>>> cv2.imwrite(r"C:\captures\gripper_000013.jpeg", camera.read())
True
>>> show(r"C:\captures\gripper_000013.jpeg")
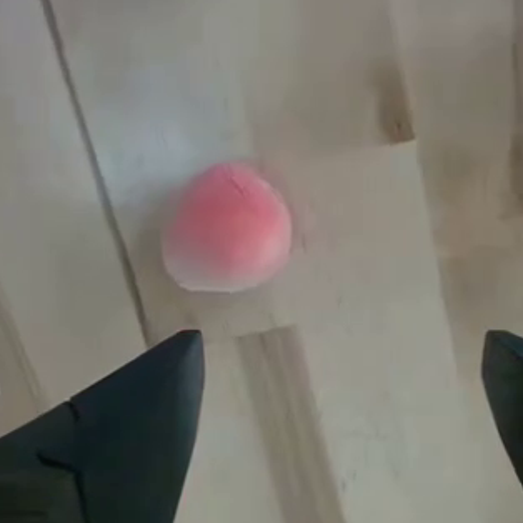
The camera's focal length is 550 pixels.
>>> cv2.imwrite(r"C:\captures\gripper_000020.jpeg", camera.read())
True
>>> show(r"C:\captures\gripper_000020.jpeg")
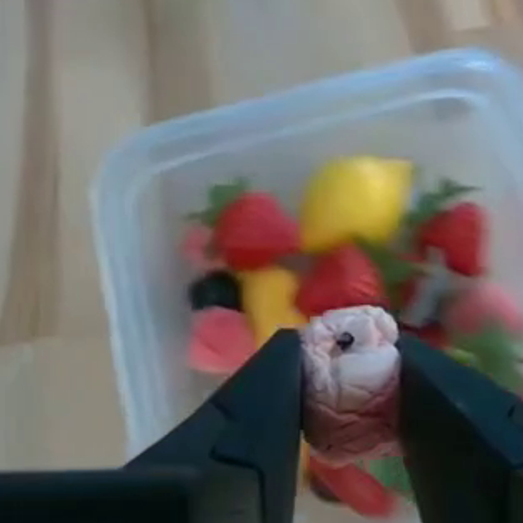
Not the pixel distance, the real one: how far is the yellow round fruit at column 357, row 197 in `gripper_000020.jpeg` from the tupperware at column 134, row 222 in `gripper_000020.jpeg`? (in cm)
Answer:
8.9 centimeters
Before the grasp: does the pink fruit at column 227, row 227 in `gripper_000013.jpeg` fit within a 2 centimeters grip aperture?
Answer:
no
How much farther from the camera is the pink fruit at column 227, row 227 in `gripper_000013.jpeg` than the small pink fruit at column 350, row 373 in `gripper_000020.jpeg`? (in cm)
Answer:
5.1 centimeters
